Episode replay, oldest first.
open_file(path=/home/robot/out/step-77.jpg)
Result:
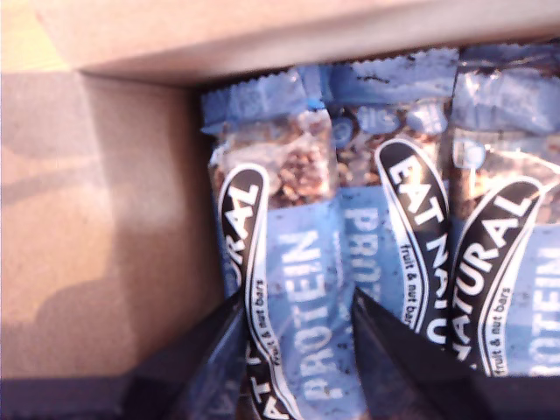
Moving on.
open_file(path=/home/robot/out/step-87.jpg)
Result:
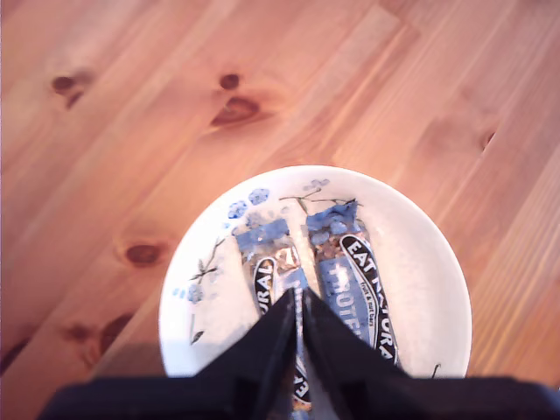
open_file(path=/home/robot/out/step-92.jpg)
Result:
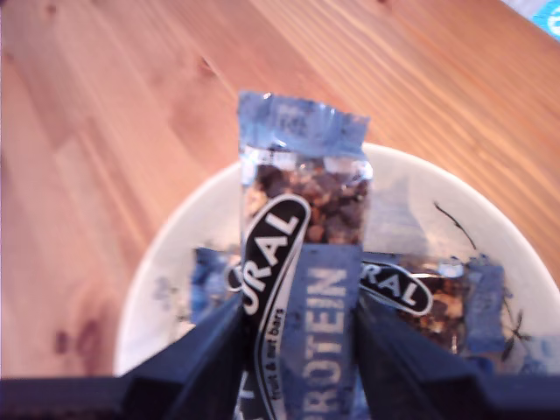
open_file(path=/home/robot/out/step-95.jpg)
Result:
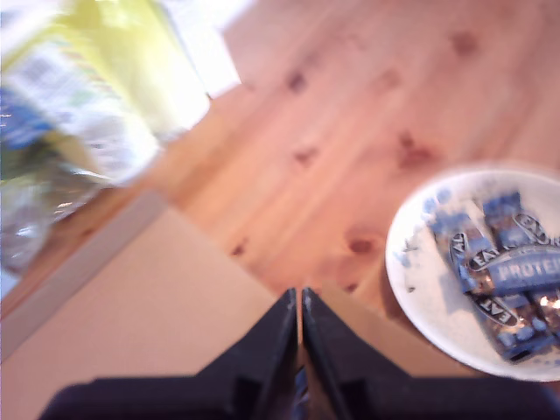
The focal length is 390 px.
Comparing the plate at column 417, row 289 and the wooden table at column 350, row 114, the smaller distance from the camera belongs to the plate.
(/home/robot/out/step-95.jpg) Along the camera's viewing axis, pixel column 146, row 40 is 19in out.
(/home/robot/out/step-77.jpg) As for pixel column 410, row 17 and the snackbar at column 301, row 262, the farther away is the snackbar at column 301, row 262.
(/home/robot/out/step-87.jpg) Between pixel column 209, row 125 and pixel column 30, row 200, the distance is 6in.
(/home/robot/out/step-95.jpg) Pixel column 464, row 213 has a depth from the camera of 16in.
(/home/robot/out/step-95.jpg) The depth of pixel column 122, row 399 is 2in.
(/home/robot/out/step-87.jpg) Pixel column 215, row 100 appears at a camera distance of 12in.
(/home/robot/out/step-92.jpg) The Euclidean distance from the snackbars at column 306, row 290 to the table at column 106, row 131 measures 8in.
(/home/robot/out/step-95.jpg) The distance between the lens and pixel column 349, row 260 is 17in.
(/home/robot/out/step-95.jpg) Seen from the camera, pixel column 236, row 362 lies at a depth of 3in.
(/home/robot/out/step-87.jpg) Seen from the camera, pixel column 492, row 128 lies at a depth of 12in.
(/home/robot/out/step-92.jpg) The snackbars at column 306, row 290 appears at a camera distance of 4in.
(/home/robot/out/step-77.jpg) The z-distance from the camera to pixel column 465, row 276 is 5in.
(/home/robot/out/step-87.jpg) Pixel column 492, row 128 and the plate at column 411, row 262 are 5in apart.
